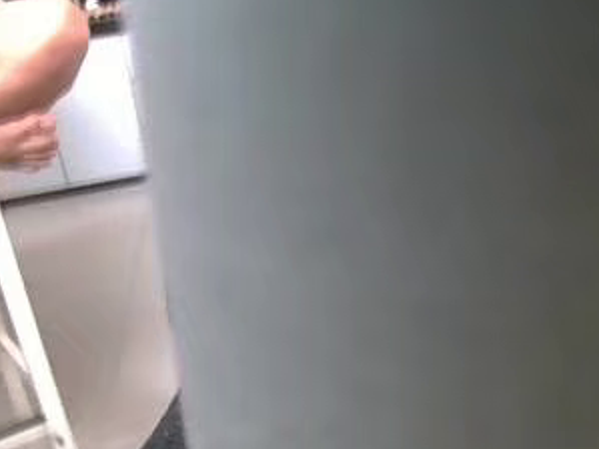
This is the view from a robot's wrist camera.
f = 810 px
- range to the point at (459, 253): 5.1 cm
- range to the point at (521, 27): 4.5 cm
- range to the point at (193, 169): 6.1 cm
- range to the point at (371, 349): 5.5 cm
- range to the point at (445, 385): 5.4 cm
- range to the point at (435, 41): 4.7 cm
